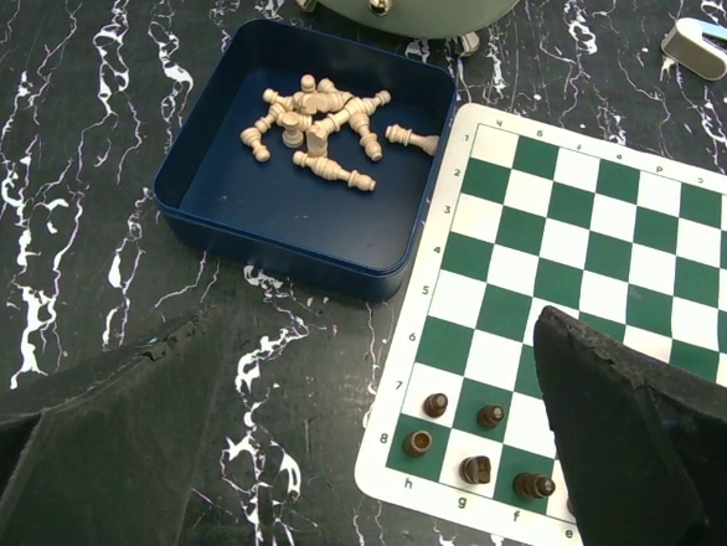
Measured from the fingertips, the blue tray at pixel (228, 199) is 12 inches away.
